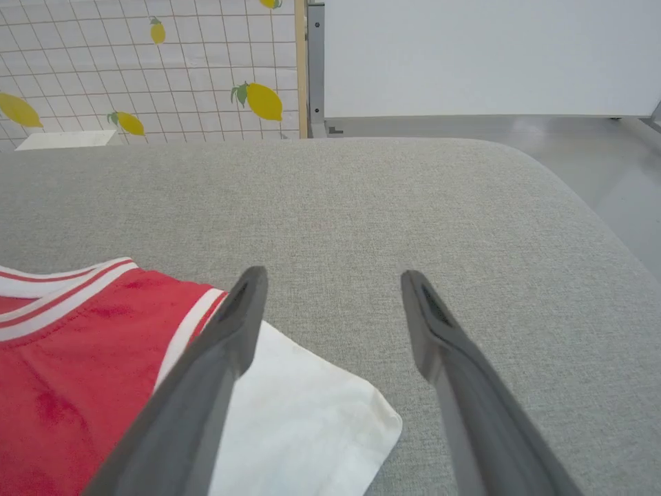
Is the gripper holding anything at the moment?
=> No, its two fingers are open with nothing held between them.
Measure how far the spot seen at (500, 54) and the spot at (535, 72) are from each other. No need to be exact.
=> 14 centimetres
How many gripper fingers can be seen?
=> Two gripper fingers can be seen.
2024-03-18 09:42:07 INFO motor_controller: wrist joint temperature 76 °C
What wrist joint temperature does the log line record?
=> 76 °C
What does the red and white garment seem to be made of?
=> It seems to be made of soft fabric.
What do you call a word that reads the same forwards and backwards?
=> It is called a palindrome.
Tell me the distance from the camera to the spot at (301, 433). No need to be exact.
=> 17 centimetres
What's the camera's distance to the spot at (328, 288)? No need to be exact.
=> 23 centimetres
